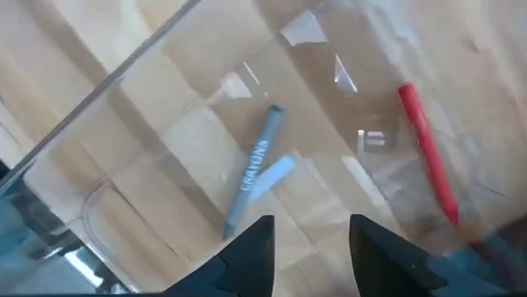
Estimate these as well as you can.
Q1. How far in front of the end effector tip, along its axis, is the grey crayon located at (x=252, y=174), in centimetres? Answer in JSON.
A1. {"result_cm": 8.3}

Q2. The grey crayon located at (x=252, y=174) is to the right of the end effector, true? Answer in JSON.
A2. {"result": false}

